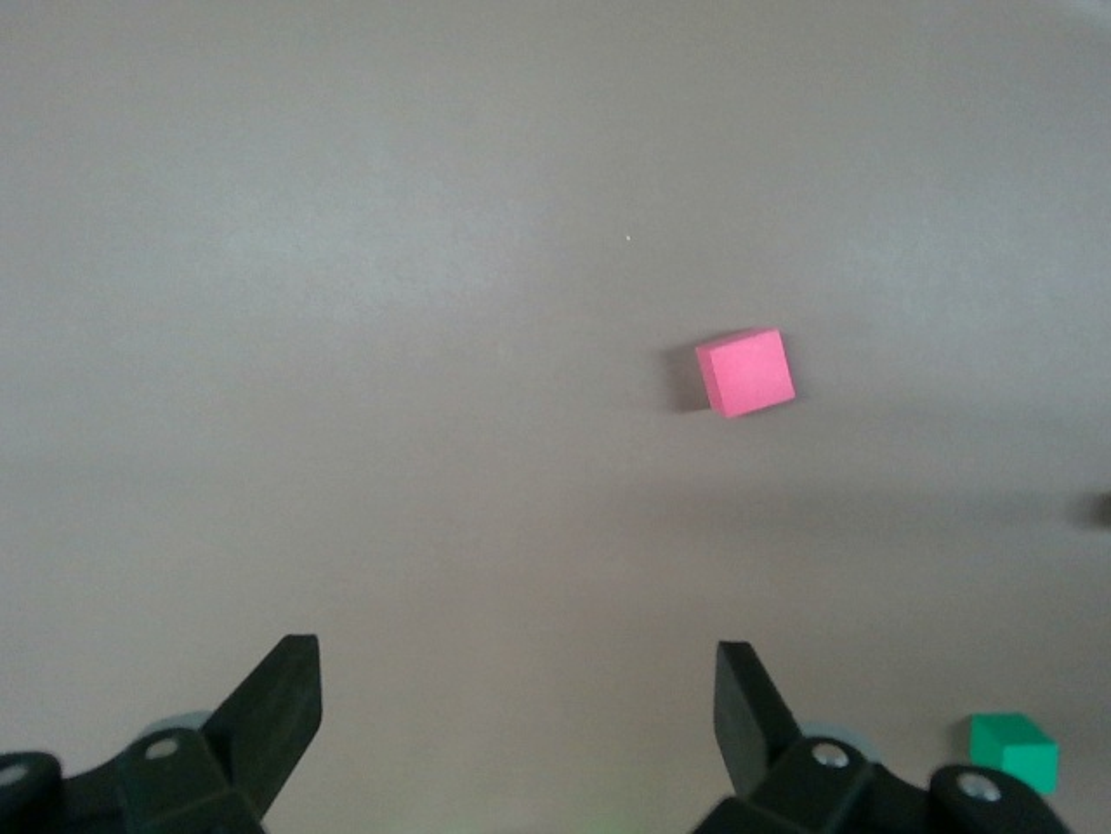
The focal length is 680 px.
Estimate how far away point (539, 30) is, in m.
0.568
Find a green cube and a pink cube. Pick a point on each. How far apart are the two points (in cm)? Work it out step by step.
Green cube: at (1009, 742), depth ≈ 61.6 cm
Pink cube: at (747, 374), depth ≈ 55.3 cm
Difference in the image plane ≈ 42.5 cm
Depth difference = 61.6 - 55.3 = 6.3 cm
Total distance = √(difference in the image plane² + depth difference²) = √(42.5² + 6.3²) = 43.0 cm
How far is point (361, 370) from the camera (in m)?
0.616
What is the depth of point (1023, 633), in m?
0.646
